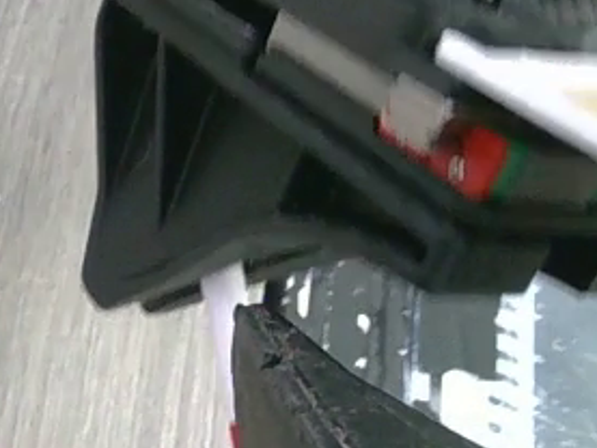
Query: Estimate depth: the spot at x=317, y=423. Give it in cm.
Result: Its depth is about 9.5 cm.
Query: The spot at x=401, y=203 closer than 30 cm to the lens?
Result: yes
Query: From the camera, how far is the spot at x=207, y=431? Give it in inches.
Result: Roughly 12.7 in.
